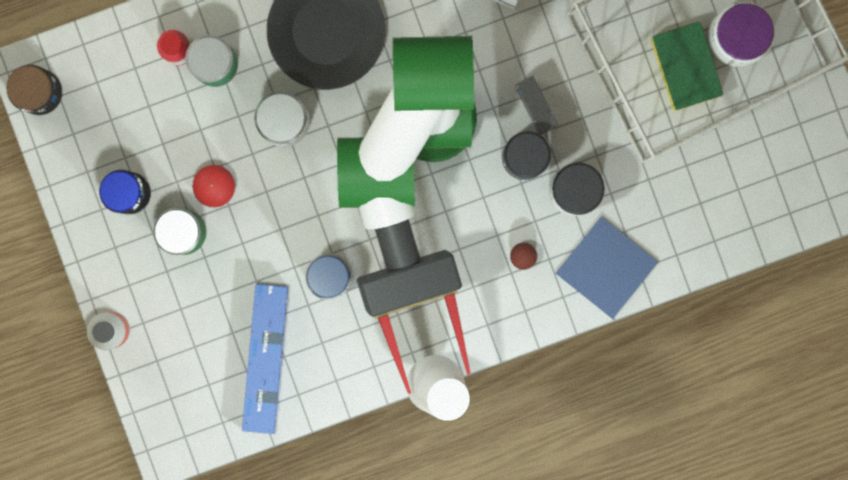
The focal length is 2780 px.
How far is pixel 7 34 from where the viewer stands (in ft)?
15.80

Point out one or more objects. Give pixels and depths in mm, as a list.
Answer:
- bottle [173, 47]: 3892 mm

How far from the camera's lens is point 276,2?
3.99m

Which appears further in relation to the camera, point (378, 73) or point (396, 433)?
point (396, 433)

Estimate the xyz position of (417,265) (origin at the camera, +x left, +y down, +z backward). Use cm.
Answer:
(0.9, 3.5, -381.2)

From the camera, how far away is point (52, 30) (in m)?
4.01

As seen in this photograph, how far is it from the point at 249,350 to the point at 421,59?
1.991ft

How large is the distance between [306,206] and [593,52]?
0.47 m

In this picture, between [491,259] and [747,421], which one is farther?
[747,421]

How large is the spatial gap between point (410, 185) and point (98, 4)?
1227 mm

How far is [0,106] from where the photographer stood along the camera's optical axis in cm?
481.5

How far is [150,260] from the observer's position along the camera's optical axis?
4.01 meters

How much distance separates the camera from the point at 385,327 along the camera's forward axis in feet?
12.57

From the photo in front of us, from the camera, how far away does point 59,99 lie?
398.5 cm

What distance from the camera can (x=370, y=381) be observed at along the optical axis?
4.01 metres

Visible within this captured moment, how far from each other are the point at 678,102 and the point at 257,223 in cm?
62.8

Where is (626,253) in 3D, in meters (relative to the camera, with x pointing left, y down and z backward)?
(-0.291, 0.019, -4.004)

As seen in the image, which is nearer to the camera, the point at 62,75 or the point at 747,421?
the point at 62,75
